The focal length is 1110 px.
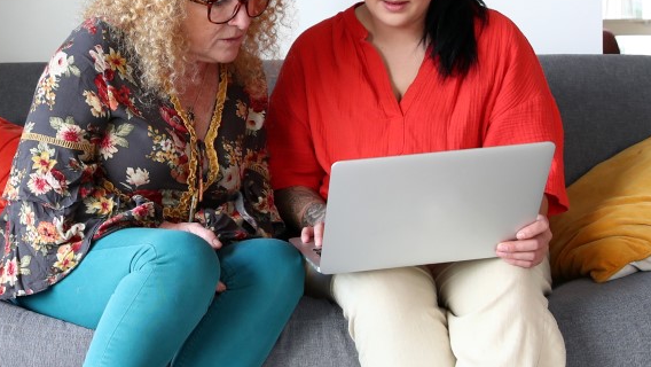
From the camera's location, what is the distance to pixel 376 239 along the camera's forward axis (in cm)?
158

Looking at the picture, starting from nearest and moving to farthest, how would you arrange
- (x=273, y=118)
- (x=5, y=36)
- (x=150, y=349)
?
(x=150, y=349) → (x=273, y=118) → (x=5, y=36)

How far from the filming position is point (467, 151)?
1.52m

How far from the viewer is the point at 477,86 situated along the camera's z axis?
6.25 feet

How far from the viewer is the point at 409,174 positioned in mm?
1506

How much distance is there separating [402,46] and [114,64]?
0.52 metres

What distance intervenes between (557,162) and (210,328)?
660 mm

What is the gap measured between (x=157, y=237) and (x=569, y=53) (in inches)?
54.3

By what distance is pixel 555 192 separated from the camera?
1865mm

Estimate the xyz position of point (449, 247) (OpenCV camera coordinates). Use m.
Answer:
(0.18, 0.09, 1.63)

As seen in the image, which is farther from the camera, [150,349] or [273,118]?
[273,118]

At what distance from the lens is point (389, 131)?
1902 millimetres

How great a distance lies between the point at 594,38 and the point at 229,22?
1252 mm

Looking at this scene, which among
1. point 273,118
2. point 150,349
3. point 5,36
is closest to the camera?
point 150,349

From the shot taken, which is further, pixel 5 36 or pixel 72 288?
pixel 5 36

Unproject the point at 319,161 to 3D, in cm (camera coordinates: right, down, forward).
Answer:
(-1, -4, 195)

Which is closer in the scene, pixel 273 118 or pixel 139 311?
pixel 139 311

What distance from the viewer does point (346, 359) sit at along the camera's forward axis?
1737 millimetres

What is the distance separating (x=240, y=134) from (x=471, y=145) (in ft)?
1.26

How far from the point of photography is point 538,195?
64.4 inches

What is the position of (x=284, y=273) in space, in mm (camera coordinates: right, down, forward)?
(-62, 137, 1697)

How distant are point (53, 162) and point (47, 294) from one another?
214 millimetres

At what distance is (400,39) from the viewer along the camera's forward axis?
6.45 ft
